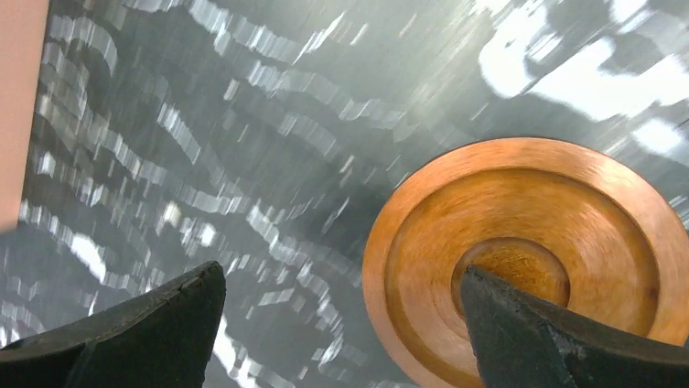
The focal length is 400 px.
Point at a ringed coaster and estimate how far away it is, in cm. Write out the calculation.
Pixel: (528, 208)
Endpoints: (371, 319), (671, 209)
Apparent size = sqrt((671 - 371)^2 + (319 - 209)^2) = 320 px
Physical size: about 10.6 cm
Distance from the camera = focal length * physical size / apparent size = 400 * 10.6 / 320 = 13.2 cm
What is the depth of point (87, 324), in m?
0.09
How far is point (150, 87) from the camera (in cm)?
17.8
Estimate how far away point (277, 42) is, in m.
0.15
